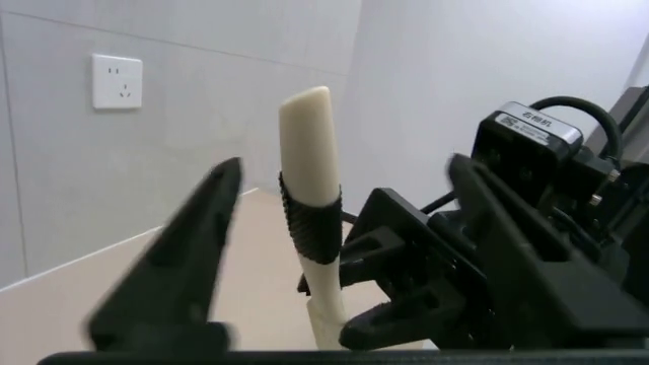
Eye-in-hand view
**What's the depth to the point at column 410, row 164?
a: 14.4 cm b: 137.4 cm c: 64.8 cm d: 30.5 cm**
b

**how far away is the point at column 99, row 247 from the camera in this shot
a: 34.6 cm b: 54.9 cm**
b

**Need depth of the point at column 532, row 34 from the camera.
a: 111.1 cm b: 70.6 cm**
a

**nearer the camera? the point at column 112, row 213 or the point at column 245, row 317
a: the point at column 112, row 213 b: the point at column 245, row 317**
b

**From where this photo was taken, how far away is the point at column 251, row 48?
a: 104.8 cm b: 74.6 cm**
b

